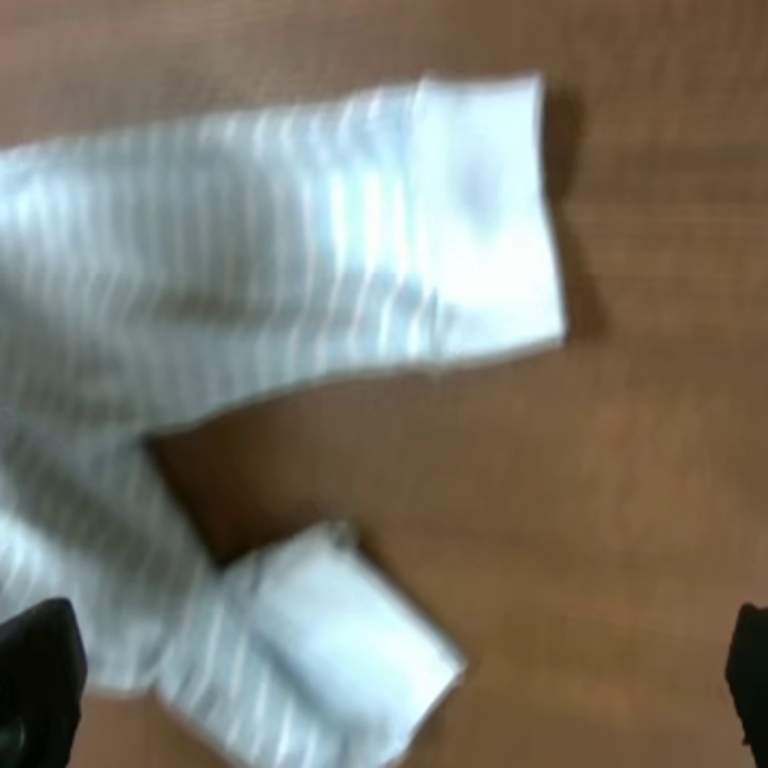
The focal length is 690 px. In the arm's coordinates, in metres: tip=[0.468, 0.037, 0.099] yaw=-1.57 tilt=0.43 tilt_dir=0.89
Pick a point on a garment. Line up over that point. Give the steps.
Garment: at (84, 289)
Where the gripper would land: (552, 445)
Offset right in the image ≈ -0.171 m
Offset up in the image ≈ 0.042 m
Image right, in the arm's axes = (cos(yaw), sin(yaw)) = (cos(-1.57), sin(-1.57)) = (0.001, -1.000)
Image up, in the arm's axes = (-sin(yaw), cos(yaw)) = (1.000, 0.001)
Move = offset right * image right + offset up * image up = -0.171 * (0.001, -1.000) + 0.042 * (1.000, 0.001) = (0.042, 0.171) m
New position = tip + move = (0.468, 0.037) + (0.042, 0.171) = (0.510, 0.208) m
Length of the move = sqrt(0.042^2 + 0.171^2) = 0.176 m
Lined up already (within 0.02 m)? 0.176 >= 0.02, so no
